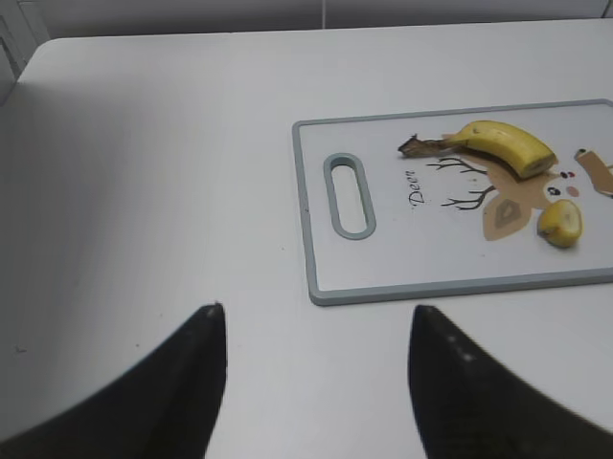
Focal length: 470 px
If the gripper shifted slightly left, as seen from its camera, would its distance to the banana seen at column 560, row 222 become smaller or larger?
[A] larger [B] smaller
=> A
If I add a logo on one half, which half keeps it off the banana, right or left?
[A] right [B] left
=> B
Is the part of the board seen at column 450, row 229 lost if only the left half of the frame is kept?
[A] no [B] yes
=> B
